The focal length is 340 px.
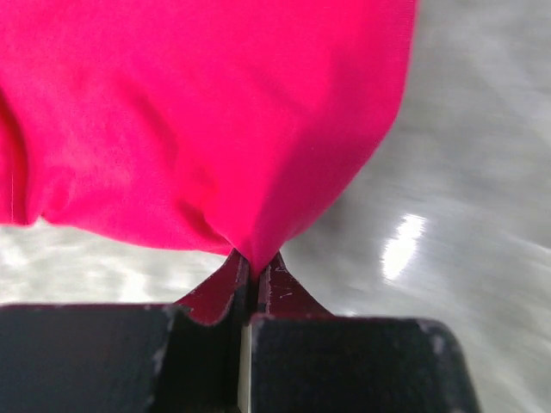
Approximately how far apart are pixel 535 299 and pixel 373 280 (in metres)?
0.072

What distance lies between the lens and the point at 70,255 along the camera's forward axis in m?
0.201

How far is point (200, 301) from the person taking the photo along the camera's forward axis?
0.081 meters

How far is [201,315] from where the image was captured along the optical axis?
0.231 feet

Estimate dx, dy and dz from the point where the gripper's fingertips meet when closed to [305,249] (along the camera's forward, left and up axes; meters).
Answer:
(0.020, -0.021, -0.003)

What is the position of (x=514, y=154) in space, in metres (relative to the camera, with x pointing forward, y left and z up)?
(0.140, -0.101, 0.023)

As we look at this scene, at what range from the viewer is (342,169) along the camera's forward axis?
153 mm

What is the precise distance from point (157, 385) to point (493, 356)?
0.597 feet

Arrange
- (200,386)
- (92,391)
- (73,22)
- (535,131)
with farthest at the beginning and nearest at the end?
(73,22)
(535,131)
(200,386)
(92,391)

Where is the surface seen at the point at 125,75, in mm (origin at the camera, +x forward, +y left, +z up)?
(160, 71, 64)

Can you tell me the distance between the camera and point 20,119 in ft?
0.592

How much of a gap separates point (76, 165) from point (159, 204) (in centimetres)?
5.5

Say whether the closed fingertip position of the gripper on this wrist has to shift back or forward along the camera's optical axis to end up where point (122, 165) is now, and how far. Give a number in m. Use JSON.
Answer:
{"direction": "forward", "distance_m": 0.021}

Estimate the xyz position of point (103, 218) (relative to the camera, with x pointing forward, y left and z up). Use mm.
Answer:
(179, 91, -5)

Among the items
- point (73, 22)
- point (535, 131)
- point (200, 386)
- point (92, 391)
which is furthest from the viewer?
point (73, 22)

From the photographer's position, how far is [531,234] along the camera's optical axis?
146 mm

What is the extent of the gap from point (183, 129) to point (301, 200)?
66 millimetres

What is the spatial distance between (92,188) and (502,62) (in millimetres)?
200

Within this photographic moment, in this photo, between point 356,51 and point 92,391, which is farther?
point 356,51

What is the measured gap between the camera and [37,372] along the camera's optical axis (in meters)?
0.030

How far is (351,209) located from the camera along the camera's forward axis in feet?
0.524

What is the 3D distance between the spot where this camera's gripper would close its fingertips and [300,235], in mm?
27

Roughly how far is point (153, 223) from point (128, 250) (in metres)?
0.034

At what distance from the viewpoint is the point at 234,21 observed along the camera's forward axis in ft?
0.479

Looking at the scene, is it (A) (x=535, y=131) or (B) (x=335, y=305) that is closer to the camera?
(A) (x=535, y=131)

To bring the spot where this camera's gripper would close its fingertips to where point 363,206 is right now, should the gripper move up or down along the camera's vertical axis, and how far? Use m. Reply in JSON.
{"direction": "up", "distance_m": 0.019}

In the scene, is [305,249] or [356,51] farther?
[305,249]
